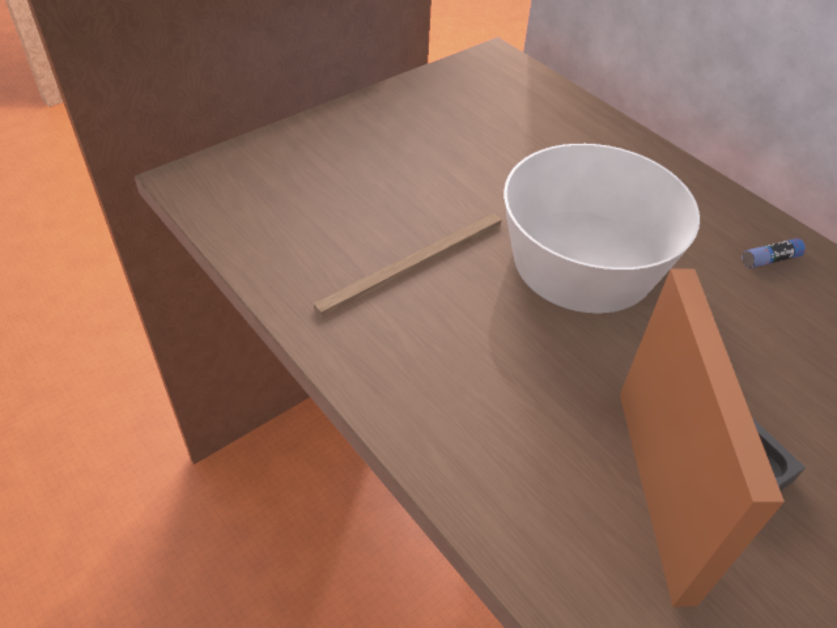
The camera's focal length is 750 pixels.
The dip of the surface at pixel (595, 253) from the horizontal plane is 0 degrees.
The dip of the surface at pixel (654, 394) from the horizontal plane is 90 degrees.
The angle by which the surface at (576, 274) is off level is 77 degrees.
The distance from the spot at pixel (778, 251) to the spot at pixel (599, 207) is 0.207 m.
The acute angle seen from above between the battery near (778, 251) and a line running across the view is 19 degrees.
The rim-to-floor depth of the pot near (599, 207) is 0.083 m.
